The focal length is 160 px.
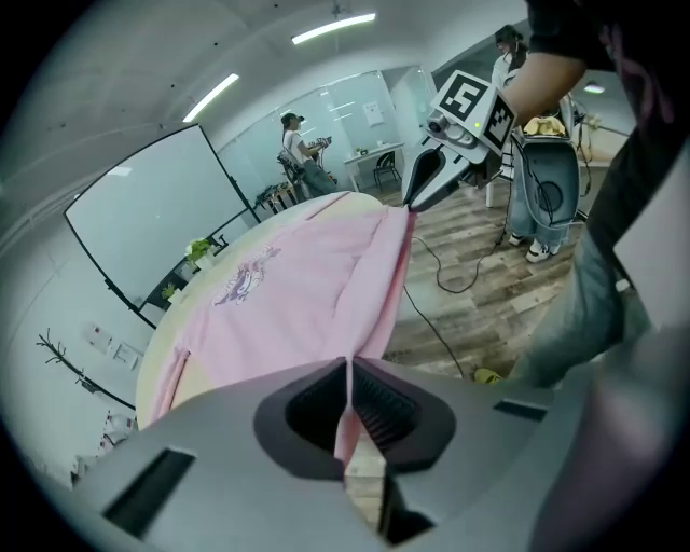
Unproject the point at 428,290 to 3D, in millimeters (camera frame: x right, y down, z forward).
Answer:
(546, 85, 1007)

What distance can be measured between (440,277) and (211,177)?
6.179 ft

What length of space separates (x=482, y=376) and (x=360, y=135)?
3.92m

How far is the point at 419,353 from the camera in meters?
0.76

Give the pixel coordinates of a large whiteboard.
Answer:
[140, 228]

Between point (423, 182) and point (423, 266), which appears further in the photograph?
point (423, 266)

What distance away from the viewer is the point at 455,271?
40.21 inches

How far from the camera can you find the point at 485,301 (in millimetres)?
789

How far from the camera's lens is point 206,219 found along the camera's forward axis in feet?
3.19

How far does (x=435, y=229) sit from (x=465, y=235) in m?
0.30

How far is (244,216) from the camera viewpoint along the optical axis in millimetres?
3802

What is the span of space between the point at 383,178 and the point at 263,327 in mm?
3674

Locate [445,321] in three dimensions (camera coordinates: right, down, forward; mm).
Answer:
(565, 250, 820)

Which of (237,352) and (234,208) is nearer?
(237,352)

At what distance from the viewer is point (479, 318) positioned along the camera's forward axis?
0.74 metres

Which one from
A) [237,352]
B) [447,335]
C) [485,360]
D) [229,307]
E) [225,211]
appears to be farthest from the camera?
[225,211]

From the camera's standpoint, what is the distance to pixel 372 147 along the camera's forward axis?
9.075 feet

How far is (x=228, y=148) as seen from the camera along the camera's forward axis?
102.16 inches
